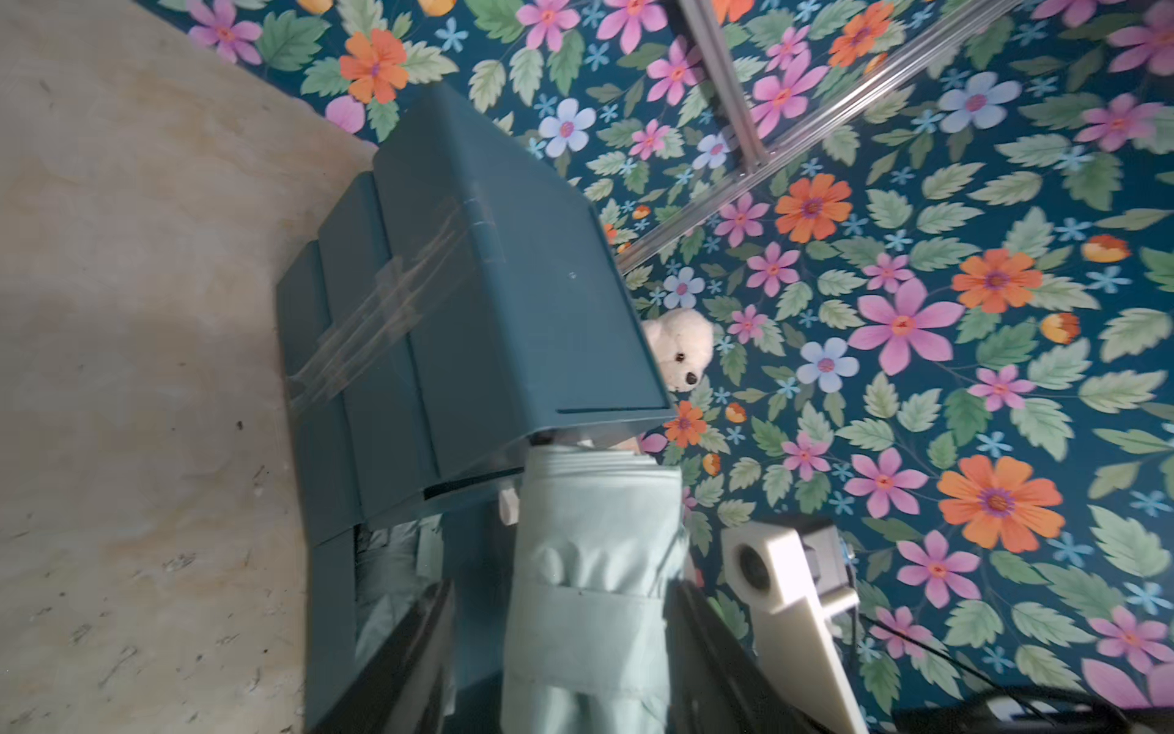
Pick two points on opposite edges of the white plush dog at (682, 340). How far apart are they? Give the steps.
Physical size ≈ 11.3 cm
Opposite edges: (670, 310), (699, 380)
Size in pixels = √((699 − 670)² + (380 − 310)²) = 76 px
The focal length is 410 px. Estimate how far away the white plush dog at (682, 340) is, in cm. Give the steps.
Depth = focal length × physical size / size in pixels = 410 × 11.3 / 76 = 61.0 cm
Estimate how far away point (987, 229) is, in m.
0.600
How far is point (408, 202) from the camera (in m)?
0.240
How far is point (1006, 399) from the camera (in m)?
0.570
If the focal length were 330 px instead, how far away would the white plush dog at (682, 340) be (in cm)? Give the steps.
Depth = focal length × physical size / size in pixels = 330 × 11.3 / 76 = 49.1 cm
